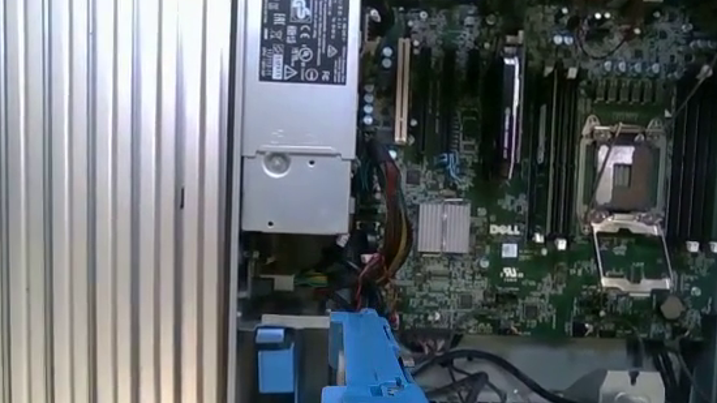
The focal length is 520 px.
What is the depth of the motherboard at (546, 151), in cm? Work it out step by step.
True size: about 29.2 cm
Endpoints: (545, 337), (548, 3)
Size in pixels = sqrt((548 - 545)^2 + (337 - 3)^2) = 334 px
Depth = focal length * true size / size in pixels = 520 * 29.2 / 334 = 45.5 cm
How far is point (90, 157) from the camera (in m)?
0.475
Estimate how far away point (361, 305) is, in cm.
41.7
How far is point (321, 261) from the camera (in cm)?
40.9
